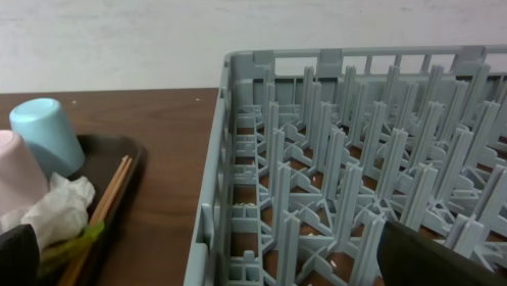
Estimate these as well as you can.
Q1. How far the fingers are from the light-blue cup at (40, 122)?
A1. Approximately 33.3 cm.

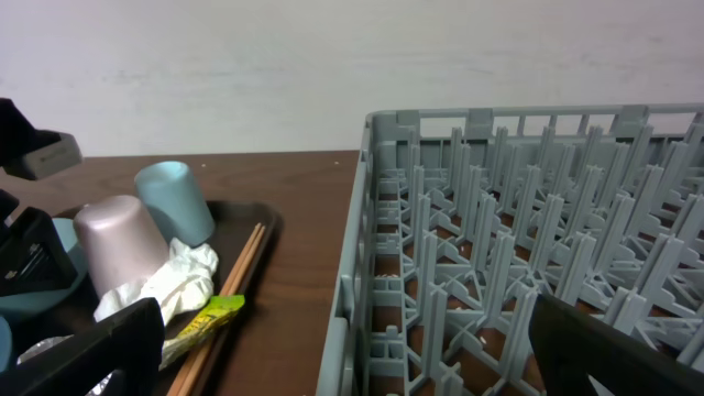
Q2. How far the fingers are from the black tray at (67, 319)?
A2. Approximately 34.9 cm.

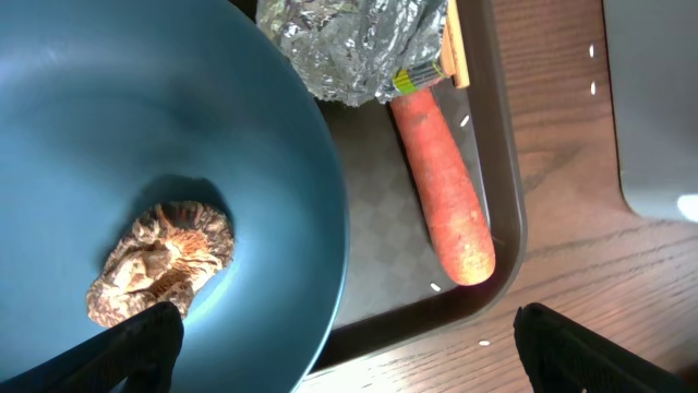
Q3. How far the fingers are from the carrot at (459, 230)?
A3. Approximately 9.5 cm.

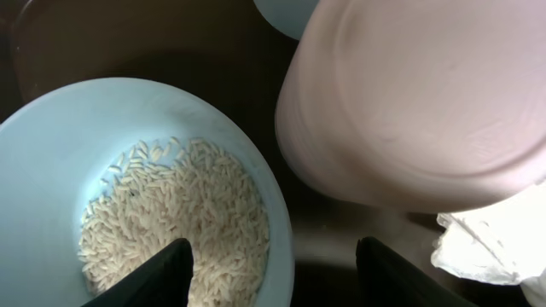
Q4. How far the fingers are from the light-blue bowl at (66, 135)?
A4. Approximately 9.2 cm.

